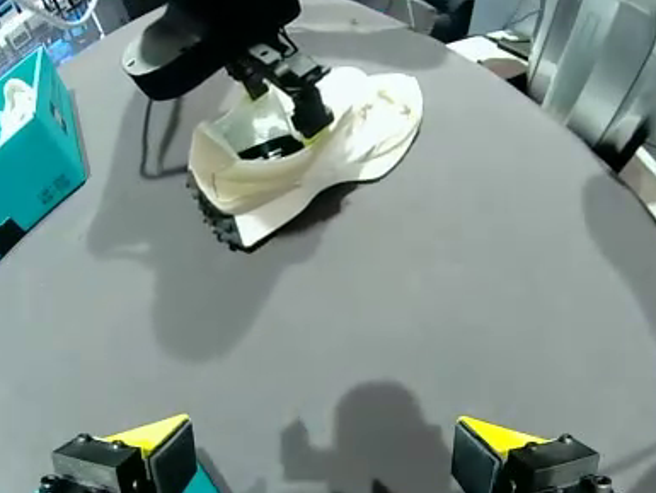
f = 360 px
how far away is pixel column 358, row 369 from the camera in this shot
Close to 287 millimetres.
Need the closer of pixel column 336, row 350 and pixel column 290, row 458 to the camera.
Pixel column 290, row 458 is closer.
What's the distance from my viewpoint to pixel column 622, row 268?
It's roughly 316 millimetres from the lens.
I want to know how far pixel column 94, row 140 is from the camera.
Close to 477 millimetres.
